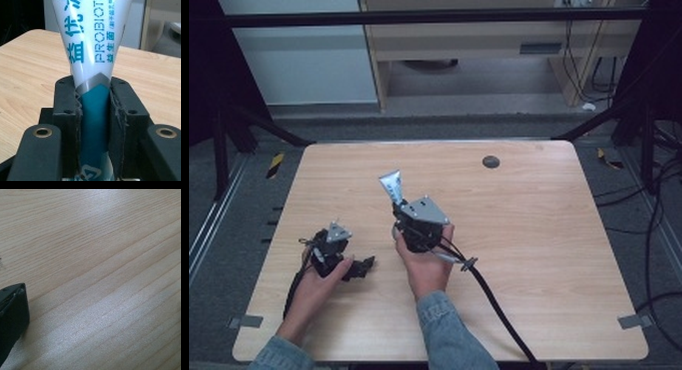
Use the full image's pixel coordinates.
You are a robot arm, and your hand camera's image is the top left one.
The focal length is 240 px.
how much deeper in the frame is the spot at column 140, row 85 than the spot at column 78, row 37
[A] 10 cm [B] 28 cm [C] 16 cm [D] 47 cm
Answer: B
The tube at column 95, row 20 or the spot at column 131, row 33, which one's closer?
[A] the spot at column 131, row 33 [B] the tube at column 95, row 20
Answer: B
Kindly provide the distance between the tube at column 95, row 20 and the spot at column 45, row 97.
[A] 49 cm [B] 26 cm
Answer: B
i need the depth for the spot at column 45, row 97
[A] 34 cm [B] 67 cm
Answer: A
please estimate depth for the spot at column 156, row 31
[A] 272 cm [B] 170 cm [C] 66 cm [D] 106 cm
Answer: B
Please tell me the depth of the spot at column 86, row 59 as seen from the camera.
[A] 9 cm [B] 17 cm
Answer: A
